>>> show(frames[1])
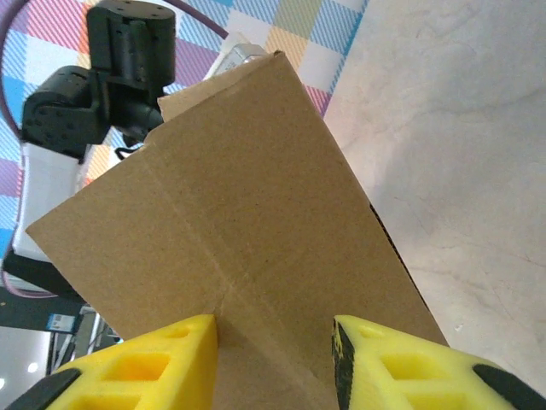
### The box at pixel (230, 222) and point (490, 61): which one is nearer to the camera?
box at pixel (230, 222)

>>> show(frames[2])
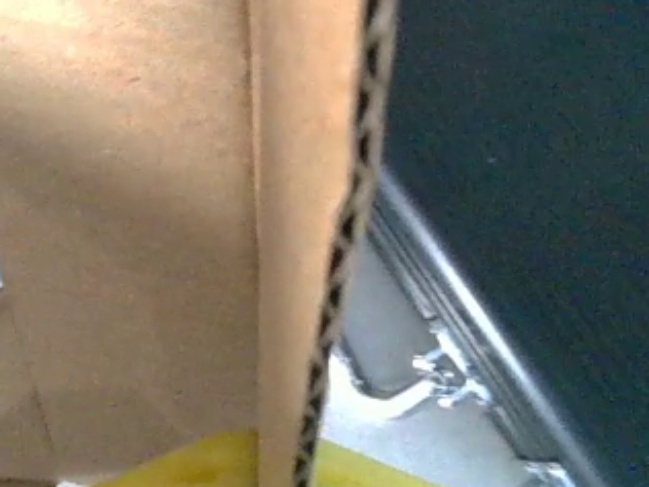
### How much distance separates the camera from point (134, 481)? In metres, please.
0.079

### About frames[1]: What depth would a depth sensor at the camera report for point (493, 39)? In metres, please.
0.357

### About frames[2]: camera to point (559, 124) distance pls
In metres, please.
0.269

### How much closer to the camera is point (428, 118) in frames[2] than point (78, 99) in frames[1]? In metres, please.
0.040

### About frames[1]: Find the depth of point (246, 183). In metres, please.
0.098

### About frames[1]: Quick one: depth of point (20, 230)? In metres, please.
0.395

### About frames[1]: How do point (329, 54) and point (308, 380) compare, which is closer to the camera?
point (308, 380)

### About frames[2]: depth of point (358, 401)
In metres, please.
0.303

